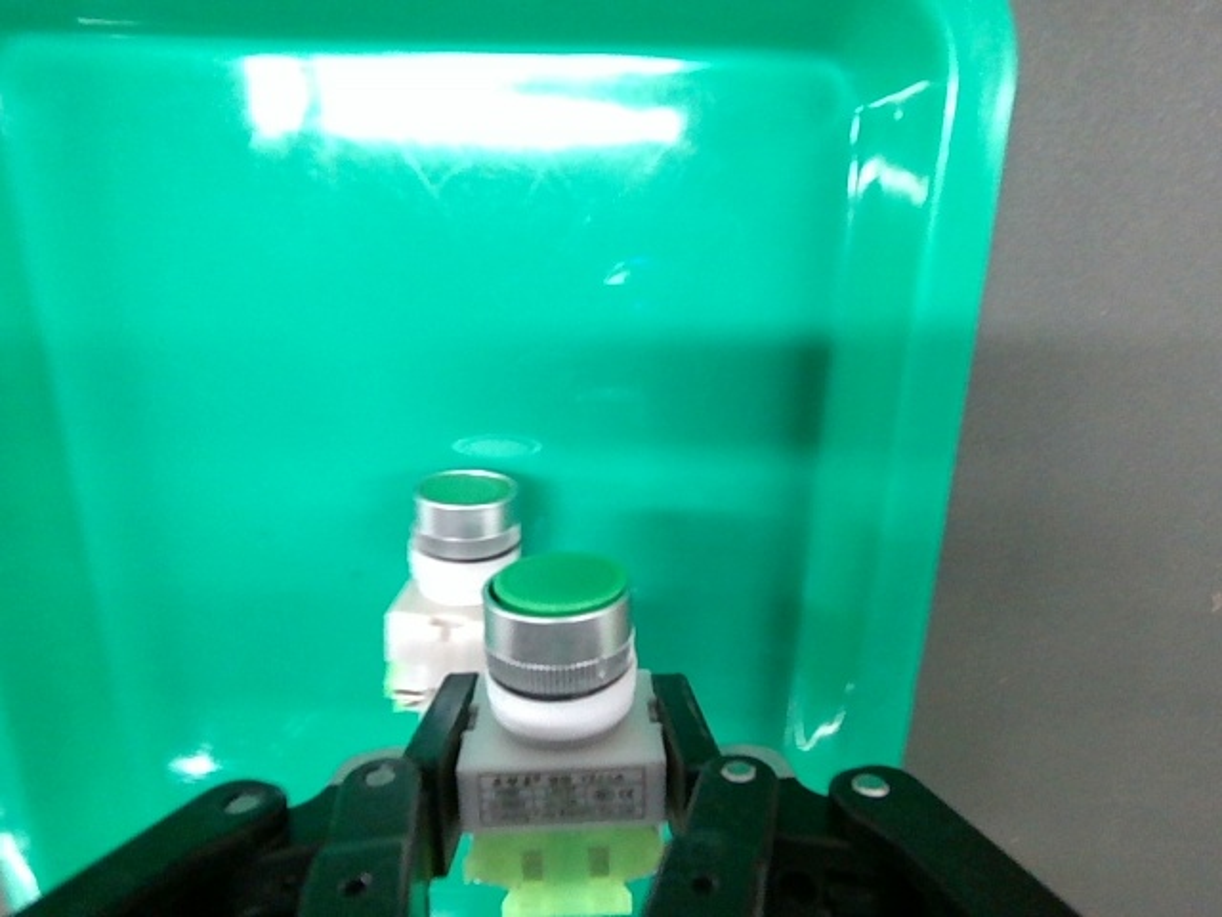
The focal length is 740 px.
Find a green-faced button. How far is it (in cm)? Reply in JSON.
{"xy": [548, 583], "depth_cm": 13.4}
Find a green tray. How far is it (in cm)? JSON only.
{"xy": [634, 256], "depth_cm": 18.9}
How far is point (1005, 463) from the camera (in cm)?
20.1
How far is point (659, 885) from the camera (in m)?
0.085
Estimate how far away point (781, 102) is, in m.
0.176
